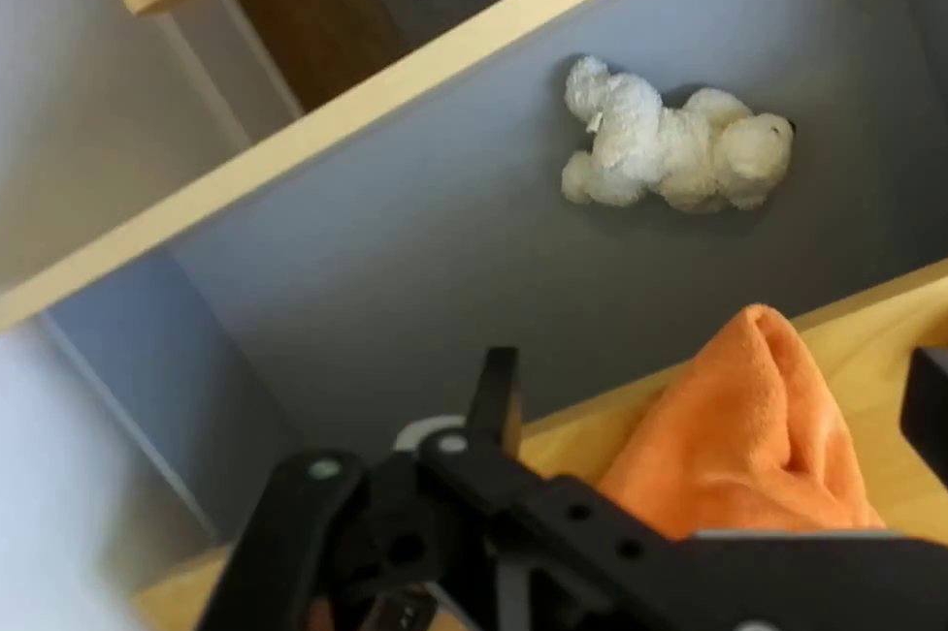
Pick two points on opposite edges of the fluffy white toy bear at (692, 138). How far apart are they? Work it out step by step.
Real span ~ 16.4 cm
Endpoints: (588, 130), (791, 147)
Span in pixels = sqrt((791 - 588)**2 + (147 - 130)**2) = 204 px
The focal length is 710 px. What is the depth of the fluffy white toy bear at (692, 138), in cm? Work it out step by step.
Distance from the camera = focal length * real span / span in pixels = 710 * 16.4 / 204 = 57.1 cm
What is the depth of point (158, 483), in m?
0.698
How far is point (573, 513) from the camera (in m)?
0.091
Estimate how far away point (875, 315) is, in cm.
41.1
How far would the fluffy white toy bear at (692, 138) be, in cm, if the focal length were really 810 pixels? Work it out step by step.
Distance from the camera = focal length * real span / span in pixels = 810 * 16.4 / 204 = 65.1 cm
